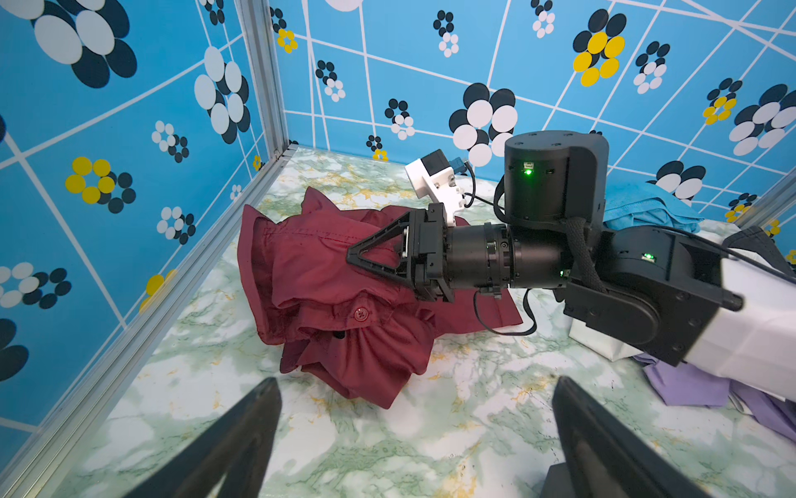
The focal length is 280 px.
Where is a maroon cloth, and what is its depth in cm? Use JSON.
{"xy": [311, 296], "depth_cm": 24.3}
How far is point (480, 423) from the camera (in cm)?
31.0
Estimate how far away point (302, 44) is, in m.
0.54
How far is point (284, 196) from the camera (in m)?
0.51
